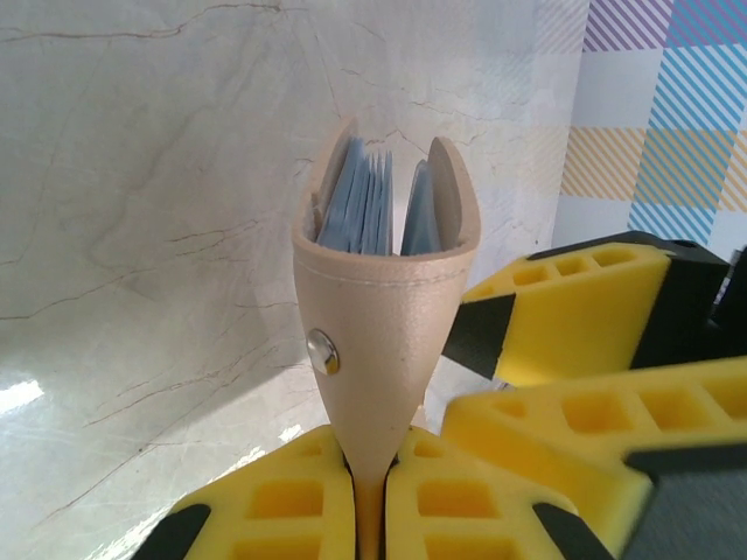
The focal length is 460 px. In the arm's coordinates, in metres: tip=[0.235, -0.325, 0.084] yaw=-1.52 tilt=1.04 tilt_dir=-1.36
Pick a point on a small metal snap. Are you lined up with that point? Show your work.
Small metal snap: pixel (322, 350)
Where the gripper would land if it went straight down: (370, 454)
Error right in the image ≈ -0.019 m
Error up in the image ≈ 0.033 m
Image right, in the arm's axes = (cos(yaw), sin(yaw)) = (cos(-1.52), sin(-1.52)) = (0.051, -0.999)
Image up, in the arm's axes = (-sin(yaw), cos(yaw)) = (0.999, 0.051)
Move = error right * image right + error up * image up = -0.019 * (0.051, -0.999) + 0.033 * (0.999, 0.051) = (0.032, 0.021) m
Goal = tip + move = (0.235, -0.325) + (0.032, 0.021) = (0.267, -0.304) m
Distance to move = sqrt(0.032^2 + 0.021^2) = 0.038 m
Lined up (within 0.02 m)? 0.038 >= 0.02, so no
